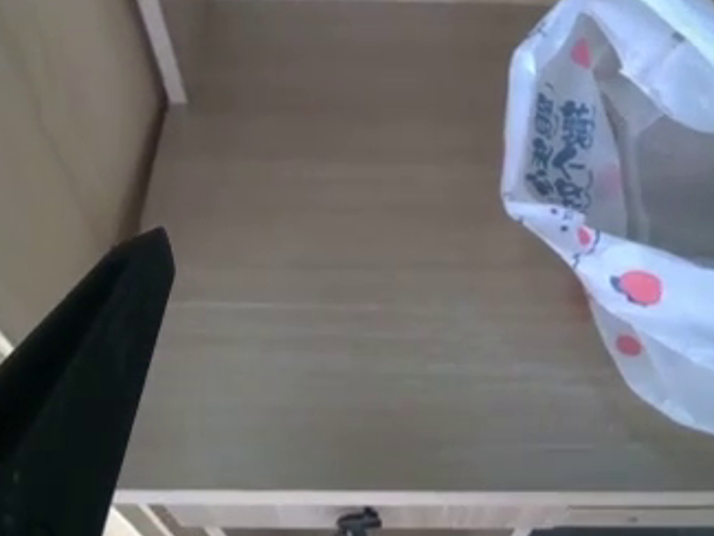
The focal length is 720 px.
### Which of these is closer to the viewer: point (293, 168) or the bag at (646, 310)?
The bag at (646, 310).

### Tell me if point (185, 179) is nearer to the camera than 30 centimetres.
Nope.

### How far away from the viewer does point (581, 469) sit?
Roughly 45.0 centimetres.

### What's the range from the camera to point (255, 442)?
Roughly 46.0 centimetres.

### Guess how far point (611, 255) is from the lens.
Roughly 43.4 centimetres.

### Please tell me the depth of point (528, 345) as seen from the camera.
Roughly 50.0 centimetres.

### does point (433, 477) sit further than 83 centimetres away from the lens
Nope.

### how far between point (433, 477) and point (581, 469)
Roughly 9.3 centimetres.

